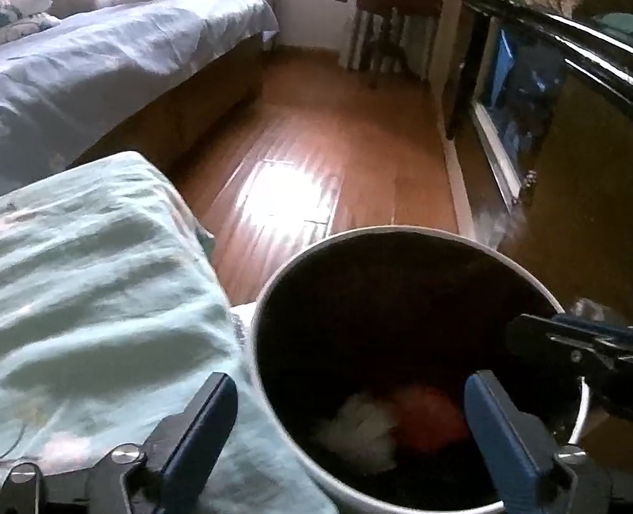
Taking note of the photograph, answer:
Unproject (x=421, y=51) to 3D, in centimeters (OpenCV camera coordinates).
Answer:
(59.3, -122.2, 203.6)

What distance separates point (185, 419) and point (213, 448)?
1.3 cm

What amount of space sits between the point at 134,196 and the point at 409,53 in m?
2.26

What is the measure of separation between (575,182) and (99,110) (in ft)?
2.69

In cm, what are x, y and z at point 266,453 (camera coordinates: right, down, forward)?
(-2.1, 7.6, 13.8)

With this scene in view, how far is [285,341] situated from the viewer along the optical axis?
9.43 inches

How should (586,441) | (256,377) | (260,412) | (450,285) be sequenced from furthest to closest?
1. (586,441)
2. (450,285)
3. (256,377)
4. (260,412)

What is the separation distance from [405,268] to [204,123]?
118.2 centimetres

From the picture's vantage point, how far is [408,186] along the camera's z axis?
1.22 meters

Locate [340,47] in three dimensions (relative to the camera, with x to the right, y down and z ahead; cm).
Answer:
(12.9, -132.0, 221.7)

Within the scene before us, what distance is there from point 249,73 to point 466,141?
982 millimetres

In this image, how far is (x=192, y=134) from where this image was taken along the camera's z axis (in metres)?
1.19

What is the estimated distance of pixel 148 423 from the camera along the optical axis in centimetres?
14.1

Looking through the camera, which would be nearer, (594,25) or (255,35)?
(594,25)

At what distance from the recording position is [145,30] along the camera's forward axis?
795 millimetres

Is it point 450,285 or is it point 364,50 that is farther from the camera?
point 364,50

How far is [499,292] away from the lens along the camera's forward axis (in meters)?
0.26

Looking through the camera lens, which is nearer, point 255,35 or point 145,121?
point 145,121

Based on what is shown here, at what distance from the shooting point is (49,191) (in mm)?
266

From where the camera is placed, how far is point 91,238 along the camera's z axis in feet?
0.72

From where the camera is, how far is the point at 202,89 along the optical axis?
1.15m

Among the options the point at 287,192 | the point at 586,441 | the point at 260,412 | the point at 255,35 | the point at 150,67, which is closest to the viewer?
the point at 260,412

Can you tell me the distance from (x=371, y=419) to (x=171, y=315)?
0.17 meters
